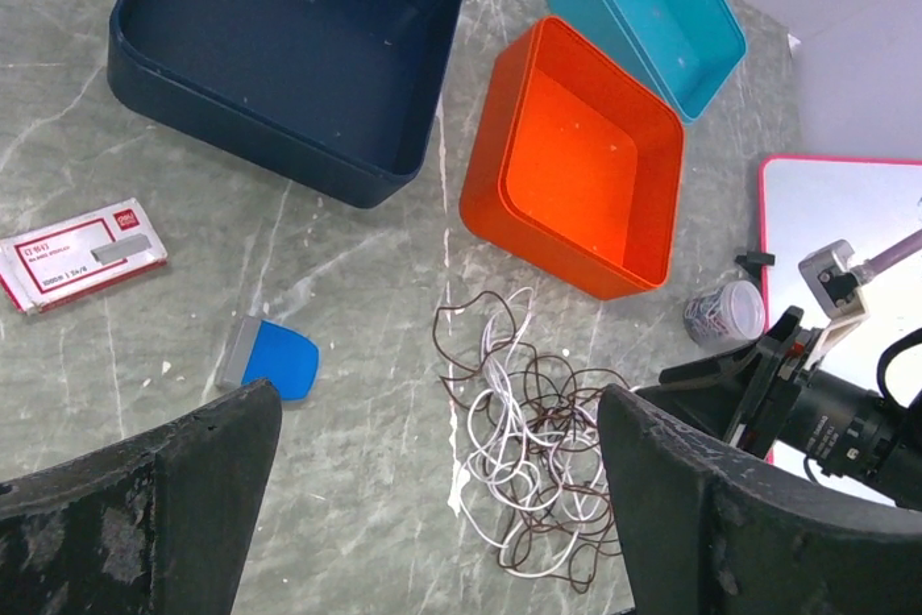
If the red-white card seen at 90,250 and the orange bin seen at 574,163 were moved into a crowded drawer, which would need the smaller clear patch, the orange bin seen at 574,163 or the red-white card seen at 90,250? the red-white card
Holding which one near the lens would let the robot see less of the scene, the red-white card seen at 90,250 or the orange bin seen at 574,163? the orange bin
Sharing only one half of the picture, right or left, which half would mostly show the red-white card seen at 90,250? left
